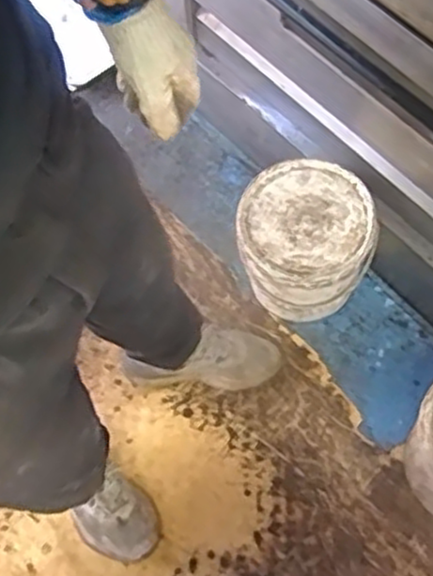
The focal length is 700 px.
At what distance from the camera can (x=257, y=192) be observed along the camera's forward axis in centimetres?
121.5

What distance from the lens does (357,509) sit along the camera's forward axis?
3.981 feet

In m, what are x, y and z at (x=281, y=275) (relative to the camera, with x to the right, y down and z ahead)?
(0.111, -0.023, 1.173)

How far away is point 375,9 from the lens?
947mm

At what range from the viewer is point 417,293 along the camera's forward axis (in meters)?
1.332

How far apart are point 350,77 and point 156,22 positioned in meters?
0.580

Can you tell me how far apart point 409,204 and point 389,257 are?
0.177 m

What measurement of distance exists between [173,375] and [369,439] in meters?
0.372

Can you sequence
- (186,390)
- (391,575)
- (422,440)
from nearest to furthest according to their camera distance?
1. (422,440)
2. (391,575)
3. (186,390)

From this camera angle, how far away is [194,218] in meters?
1.457

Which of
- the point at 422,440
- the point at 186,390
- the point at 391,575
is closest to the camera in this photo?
the point at 422,440

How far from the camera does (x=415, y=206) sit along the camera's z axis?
1.180 metres

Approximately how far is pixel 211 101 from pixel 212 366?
23.34 inches

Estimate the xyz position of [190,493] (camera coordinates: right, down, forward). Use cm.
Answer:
(-3.9, 34.8, 124.0)

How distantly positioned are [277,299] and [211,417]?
243 millimetres

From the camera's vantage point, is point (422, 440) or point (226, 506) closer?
point (422, 440)

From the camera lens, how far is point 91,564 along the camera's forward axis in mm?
1206

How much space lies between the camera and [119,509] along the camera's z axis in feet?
3.882

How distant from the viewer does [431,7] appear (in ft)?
2.851

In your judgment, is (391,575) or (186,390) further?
(186,390)

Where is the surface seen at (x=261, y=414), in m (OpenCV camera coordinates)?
(0.086, 0.226, 1.290)

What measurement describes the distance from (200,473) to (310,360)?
0.919 feet

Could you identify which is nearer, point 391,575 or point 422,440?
point 422,440
